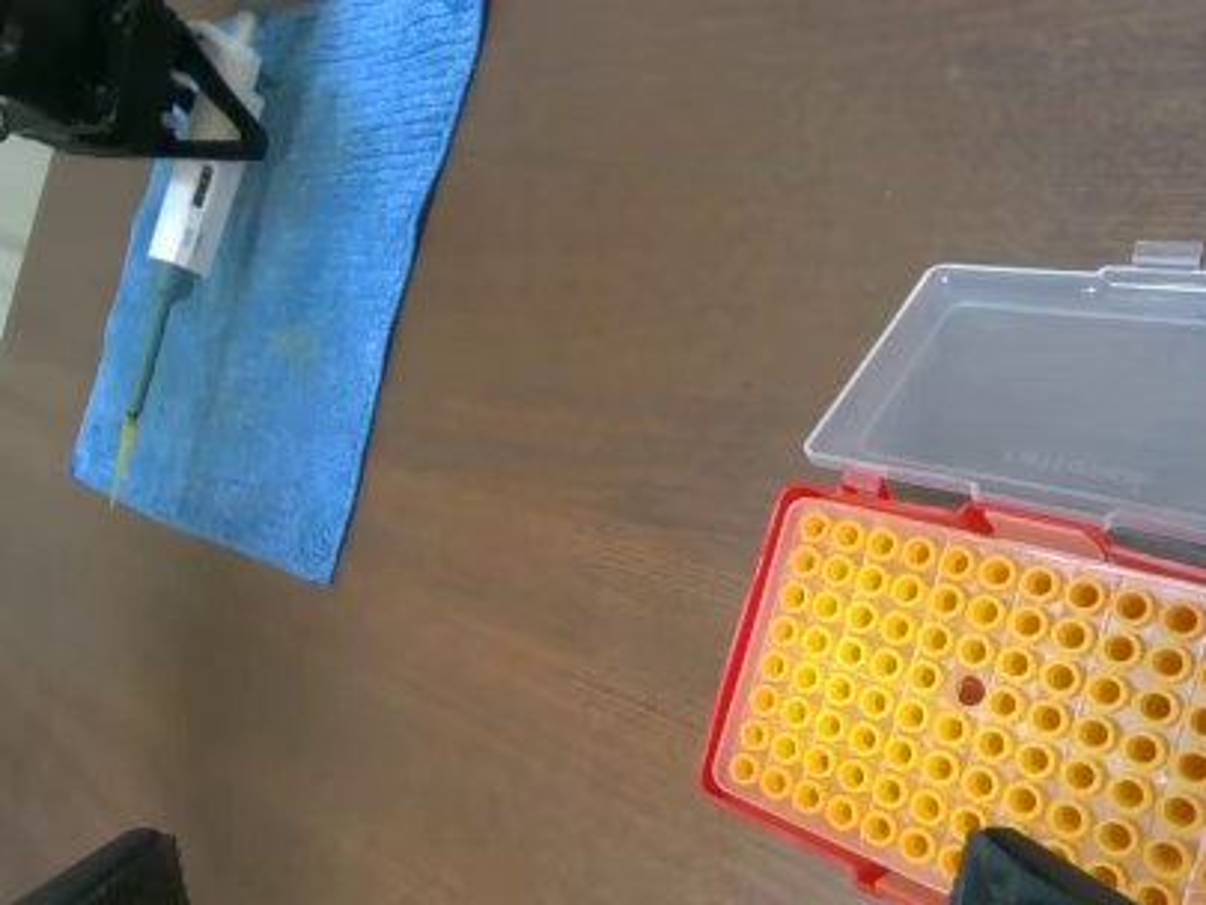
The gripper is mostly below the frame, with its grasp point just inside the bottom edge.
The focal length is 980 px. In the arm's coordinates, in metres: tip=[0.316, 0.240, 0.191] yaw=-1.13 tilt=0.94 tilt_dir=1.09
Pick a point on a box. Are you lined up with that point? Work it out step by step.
Box: at (1019, 730)
Going straight down, the gripper lands at: (1010, 823)
Gap right in the image ≈ 0.003 m
Gap up in the image ≈ 0.020 m
Image right, in the arm's axes = (cos(yaw), sin(yaw)) = (cos(-1.13), sin(-1.13)) = (0.427, -0.904)
Image up, in the arm's axes = (-sin(yaw), cos(yaw)) = (0.904, 0.427)
Move = gap right × image right + gap up × image up = 0.003 × (0.427, -0.904) + 0.020 × (0.904, 0.427) = (0.019, 0.006) m
Goal = tip + move = (0.316, 0.240) + (0.019, 0.006) = (0.335, 0.246) m
Length of the move = √(0.019² + 0.006²) = 0.01992 m
Lined up (within 0.02 m)? 0.01992 < 0.02, so yes
